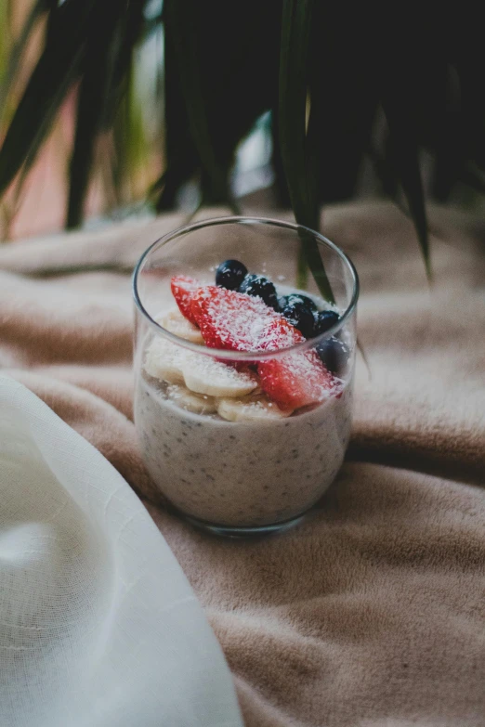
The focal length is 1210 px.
how far is it the glass base near column 242, row 530 to the glass rim near column 225, row 351
Give it in cm. No need to be exact. Answer: 9 cm.
how far is it the banana slice near column 216, row 378 to the glass cup near column 242, row 423
Give it in cm. No need to be exact. Answer: 2 cm.
Figure out the length of the glass rim. Give it in cm. No need to be exact. Answer: 8 cm.
How wide does the glass cup measure? Give it in cm. No need to be exact. Answer: 8 cm.
